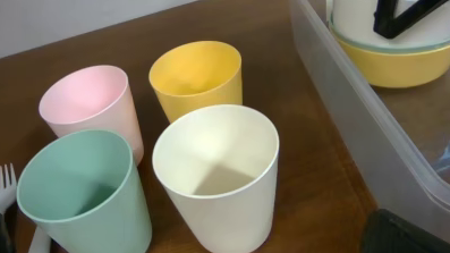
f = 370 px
<question>Moving the white fork located at <3, 183> horizontally to reach the pink cup located at <87, 101>: right or left?</question>
<answer>right</answer>
<question>The yellow cup located at <195, 73> is where the yellow bowl located at <395, 70> has to end up. Which way does it move, left or right?</question>
<answer>left</answer>
<question>Along the horizontal axis, is the gripper to the left of the green cup located at <82, 200>? True or false?</question>
<answer>False</answer>
<question>If the robot picked up the green cup located at <82, 200> and carried it over to the yellow cup located at <195, 73>, would it move up or down in the image?</question>
<answer>up</answer>
<question>The white fork located at <3, 183> is the goal: which vertical direction on screen gets the pink cup located at <87, 101> there?</question>
<answer>down</answer>
